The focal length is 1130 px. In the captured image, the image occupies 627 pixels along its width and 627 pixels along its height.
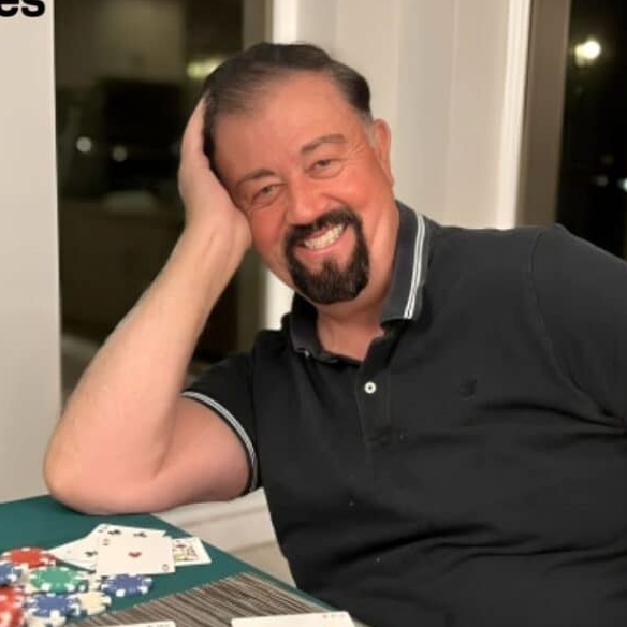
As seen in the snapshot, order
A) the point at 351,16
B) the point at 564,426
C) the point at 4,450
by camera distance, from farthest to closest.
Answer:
the point at 351,16, the point at 4,450, the point at 564,426

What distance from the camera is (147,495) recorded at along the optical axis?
148cm

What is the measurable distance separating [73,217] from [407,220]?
3.67 ft

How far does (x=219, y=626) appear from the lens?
3.74ft

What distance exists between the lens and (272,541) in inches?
110

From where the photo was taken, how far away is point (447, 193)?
2.86m

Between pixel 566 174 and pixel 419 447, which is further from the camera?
pixel 566 174

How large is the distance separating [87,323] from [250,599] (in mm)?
1339

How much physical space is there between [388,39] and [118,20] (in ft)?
2.15

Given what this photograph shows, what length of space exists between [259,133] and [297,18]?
1300 mm

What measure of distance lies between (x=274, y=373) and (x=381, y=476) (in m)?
0.26

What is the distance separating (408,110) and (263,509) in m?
1.04

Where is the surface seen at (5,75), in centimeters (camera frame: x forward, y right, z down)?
(211, -56, -43)

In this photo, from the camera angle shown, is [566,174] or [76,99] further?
[566,174]

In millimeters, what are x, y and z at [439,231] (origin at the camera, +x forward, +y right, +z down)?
(1520, 169, -109)

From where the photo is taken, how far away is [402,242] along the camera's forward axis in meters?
1.47

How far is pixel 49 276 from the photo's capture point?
219 centimetres

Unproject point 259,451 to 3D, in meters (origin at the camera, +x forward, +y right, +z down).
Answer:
(1.51, -0.07, 0.18)

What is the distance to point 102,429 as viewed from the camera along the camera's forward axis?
145cm

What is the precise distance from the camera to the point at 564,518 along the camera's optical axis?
1.29 metres

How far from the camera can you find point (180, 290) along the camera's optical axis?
1.55 m

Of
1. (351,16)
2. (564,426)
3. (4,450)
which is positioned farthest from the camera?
(351,16)

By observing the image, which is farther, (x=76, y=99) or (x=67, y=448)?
(x=76, y=99)
